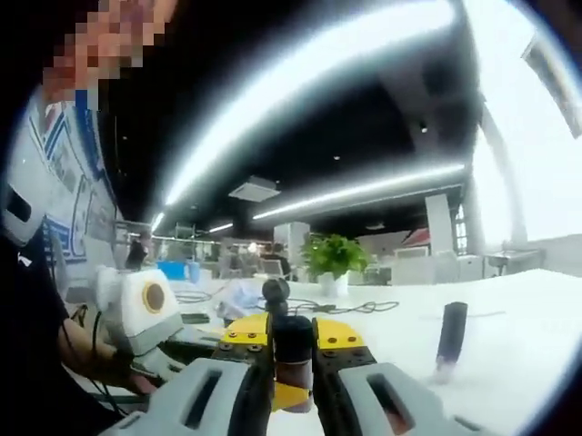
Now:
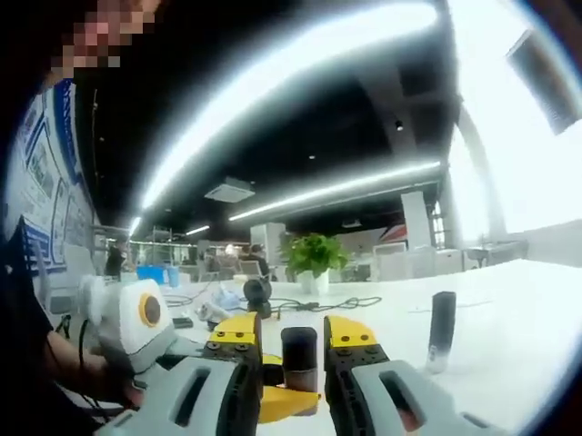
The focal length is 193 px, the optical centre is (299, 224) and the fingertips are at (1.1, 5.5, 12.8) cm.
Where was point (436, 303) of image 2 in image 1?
[447, 313]
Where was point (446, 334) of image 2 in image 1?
[453, 345]
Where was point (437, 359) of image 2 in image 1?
[443, 370]
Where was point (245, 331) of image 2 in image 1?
[258, 332]
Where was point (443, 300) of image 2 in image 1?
[454, 310]
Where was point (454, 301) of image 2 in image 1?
[465, 311]
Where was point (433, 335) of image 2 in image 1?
[441, 346]
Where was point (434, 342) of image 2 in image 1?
[441, 353]
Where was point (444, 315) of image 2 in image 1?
[453, 326]
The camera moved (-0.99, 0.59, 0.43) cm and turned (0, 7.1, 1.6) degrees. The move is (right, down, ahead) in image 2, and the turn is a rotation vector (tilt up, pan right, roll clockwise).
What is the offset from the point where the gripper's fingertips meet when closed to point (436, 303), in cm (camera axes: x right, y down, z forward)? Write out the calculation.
Match in image 1: (447, 313)
Lens distortion: too large to triangulate
Depth by eye ≈ 19.5 cm
Right of the camera ≈ 18.3 cm
Down from the camera ≈ 10.8 cm
Offset = (right, down, depth) - fingertips = (18.3, 10.8, 19.5) - (1.1, 5.5, 12.8) = (17.2, 5.3, 6.7) cm
Between the fingers? no
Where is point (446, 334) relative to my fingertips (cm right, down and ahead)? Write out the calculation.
Match in image 1: (453, 345)
Lens distortion: too large to triangulate
Depth by eye ≈ 17.4 cm
Right of the camera ≈ 20.2 cm
Down from the camera ≈ 15.3 cm
Offset = (right, down, depth) - fingertips = (20.2, 15.3, 17.4) - (1.1, 5.5, 12.8) = (19.1, 9.8, 4.6) cm
Between the fingers? no
